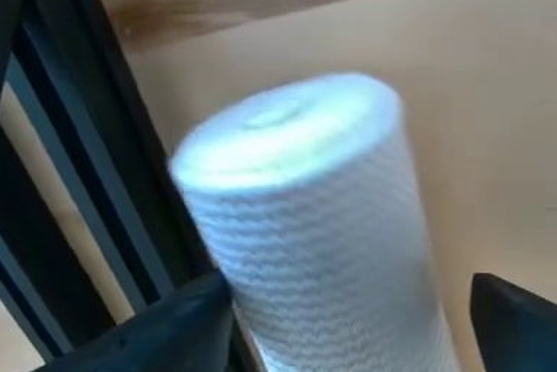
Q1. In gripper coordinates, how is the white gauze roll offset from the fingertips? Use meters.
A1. left 0.009 m; up 0.018 m; back 0.019 m

